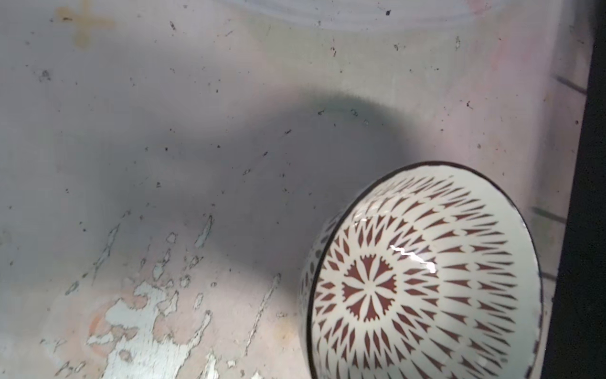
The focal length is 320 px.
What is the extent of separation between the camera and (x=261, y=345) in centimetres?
16.4

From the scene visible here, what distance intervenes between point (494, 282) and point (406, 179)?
0.07 meters

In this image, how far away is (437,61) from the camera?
0.22 meters

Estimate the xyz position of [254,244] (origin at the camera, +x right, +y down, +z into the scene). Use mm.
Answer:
(-27, 28, 166)

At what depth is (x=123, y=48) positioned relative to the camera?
5.77 inches

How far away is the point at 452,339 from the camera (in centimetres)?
17.4

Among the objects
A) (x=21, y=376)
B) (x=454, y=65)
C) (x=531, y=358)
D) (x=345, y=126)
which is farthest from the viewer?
(x=454, y=65)

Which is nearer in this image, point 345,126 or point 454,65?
point 345,126

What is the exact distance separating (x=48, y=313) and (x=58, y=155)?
0.217 feet

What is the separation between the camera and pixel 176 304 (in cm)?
14.7

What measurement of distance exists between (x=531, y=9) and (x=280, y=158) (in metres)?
0.21

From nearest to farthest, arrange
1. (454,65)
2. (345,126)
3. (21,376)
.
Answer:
(21,376) < (345,126) < (454,65)

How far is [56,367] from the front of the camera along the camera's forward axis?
12.4 cm

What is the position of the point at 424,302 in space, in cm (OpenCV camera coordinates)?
(6.4, 5.8, 18.3)

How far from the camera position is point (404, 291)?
18.4cm

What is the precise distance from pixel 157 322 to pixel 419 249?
140 mm

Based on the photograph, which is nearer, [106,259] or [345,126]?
[106,259]

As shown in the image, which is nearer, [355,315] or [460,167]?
[460,167]

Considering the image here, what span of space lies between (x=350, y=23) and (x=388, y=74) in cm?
3.6

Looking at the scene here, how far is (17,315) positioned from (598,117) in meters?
0.33

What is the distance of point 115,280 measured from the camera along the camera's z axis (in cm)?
13.7

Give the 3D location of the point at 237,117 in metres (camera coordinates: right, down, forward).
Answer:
(-0.035, -0.034, 0.167)

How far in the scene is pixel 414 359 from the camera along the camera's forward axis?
6.80 inches
